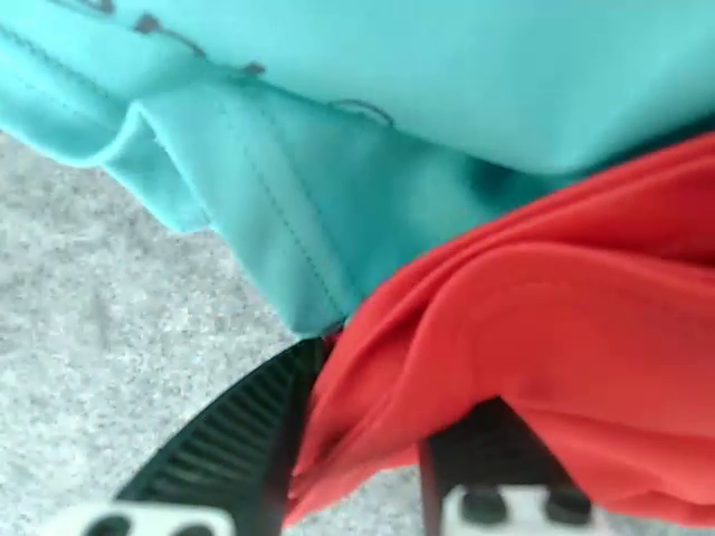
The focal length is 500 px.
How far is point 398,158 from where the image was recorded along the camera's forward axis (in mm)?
107

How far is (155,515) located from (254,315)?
63 millimetres

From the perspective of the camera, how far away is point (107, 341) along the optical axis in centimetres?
13.3

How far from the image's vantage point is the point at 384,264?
115mm

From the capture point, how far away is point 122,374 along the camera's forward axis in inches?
5.45

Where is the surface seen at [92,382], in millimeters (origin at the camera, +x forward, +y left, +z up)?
(139, 72, -31)

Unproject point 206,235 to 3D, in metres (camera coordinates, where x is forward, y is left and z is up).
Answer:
(0.121, 0.036, 0.008)

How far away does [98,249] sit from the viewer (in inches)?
4.78

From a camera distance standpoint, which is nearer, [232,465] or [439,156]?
[232,465]

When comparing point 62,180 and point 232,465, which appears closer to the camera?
point 232,465

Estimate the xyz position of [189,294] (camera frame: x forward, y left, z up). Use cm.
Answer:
(12.8, 4.2, -0.6)

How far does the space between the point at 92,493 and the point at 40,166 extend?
0.105 m

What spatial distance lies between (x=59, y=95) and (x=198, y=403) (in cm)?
8.6

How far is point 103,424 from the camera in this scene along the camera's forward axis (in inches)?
5.75

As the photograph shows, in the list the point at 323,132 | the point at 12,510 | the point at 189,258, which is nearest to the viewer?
the point at 323,132

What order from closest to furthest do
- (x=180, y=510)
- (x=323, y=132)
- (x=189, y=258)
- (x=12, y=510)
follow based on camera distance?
(x=180, y=510), (x=323, y=132), (x=189, y=258), (x=12, y=510)

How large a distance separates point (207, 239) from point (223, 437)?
49 millimetres

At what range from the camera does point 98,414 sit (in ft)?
0.474

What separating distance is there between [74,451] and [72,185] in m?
0.084

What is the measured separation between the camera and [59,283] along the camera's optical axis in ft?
0.410

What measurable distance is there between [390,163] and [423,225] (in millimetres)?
16

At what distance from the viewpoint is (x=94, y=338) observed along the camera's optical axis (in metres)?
0.133
